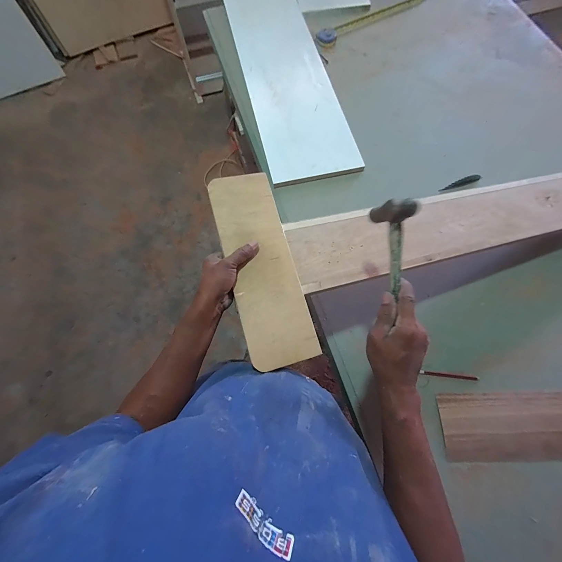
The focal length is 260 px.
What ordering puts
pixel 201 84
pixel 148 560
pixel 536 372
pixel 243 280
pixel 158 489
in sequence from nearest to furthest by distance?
pixel 148 560 < pixel 158 489 < pixel 243 280 < pixel 536 372 < pixel 201 84

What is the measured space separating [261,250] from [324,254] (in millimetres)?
128

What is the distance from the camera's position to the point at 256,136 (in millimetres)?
852

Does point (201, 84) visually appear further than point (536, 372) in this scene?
Yes

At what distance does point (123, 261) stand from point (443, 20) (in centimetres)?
199.2

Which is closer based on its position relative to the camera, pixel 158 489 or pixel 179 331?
pixel 158 489

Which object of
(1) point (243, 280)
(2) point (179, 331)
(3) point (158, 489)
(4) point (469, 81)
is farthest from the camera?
(4) point (469, 81)

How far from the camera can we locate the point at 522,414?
0.590m

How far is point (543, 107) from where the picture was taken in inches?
35.07

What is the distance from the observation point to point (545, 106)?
0.894m

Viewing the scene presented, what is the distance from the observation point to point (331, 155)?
2.622 feet

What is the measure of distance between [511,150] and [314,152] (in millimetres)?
638

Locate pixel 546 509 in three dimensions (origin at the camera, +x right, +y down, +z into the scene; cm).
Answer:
(55.7, 48.0, 54.5)

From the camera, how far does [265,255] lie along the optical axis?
1.539ft

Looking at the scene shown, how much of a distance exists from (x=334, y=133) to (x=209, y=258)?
0.648 m

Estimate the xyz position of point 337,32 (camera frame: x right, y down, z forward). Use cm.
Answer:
(22.7, -99.9, 104.4)

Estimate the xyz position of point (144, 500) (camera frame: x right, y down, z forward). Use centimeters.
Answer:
(-9.5, 15.3, 18.1)

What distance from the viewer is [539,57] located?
1.020 m

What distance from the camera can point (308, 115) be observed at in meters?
0.879

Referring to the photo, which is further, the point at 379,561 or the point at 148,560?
the point at 379,561

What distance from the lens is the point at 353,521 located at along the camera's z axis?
0.225 m

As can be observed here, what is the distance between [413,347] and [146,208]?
6.356 ft

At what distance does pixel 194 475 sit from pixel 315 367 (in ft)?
4.295
